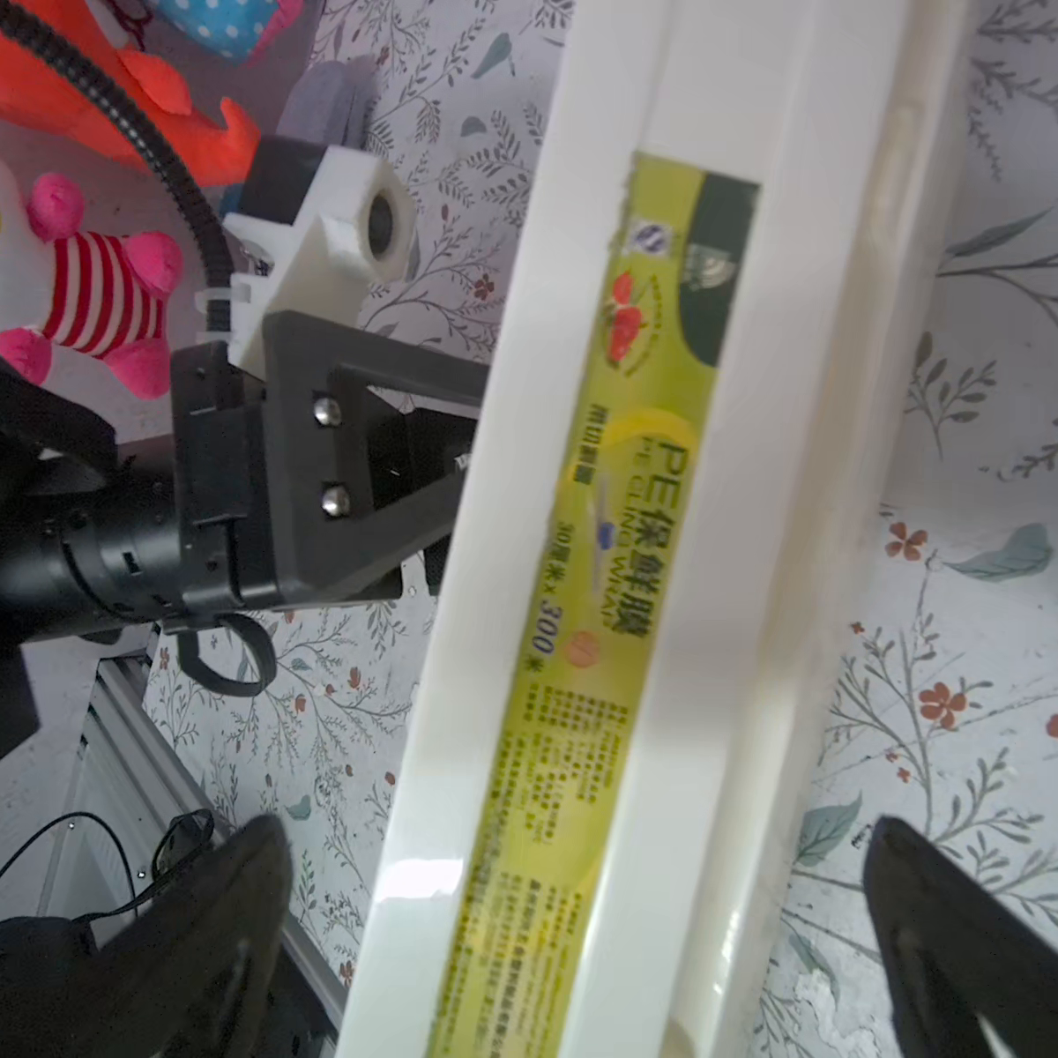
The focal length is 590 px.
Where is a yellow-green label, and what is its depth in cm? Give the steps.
Location: (629, 472)
Edge pixels: (531, 604), (655, 633)
Size in the image = √((655 - 531)² + (633 - 604)²) = 127 px
Physical size ≈ 2.3 cm
Distance = focal length × physical size / size in the image = 590 × 2.3 / 127 = 10.7 cm
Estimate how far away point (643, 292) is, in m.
0.104
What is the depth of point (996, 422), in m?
0.191
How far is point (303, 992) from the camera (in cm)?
34.1
